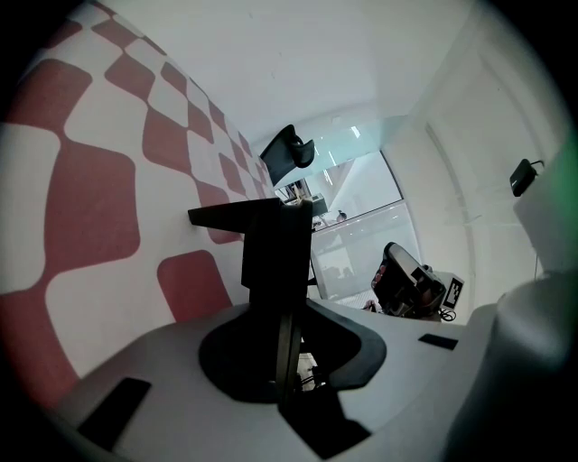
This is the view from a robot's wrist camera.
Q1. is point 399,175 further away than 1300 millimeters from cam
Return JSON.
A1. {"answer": true}

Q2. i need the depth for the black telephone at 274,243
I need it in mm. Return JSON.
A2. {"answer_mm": 100}

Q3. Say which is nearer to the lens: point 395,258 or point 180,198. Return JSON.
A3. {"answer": "point 180,198"}

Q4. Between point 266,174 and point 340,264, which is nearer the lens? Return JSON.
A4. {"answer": "point 266,174"}

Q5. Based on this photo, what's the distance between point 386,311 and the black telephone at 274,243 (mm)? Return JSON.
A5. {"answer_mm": 287}

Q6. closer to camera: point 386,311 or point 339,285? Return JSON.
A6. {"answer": "point 386,311"}

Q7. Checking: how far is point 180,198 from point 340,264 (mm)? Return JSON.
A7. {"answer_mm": 2273}

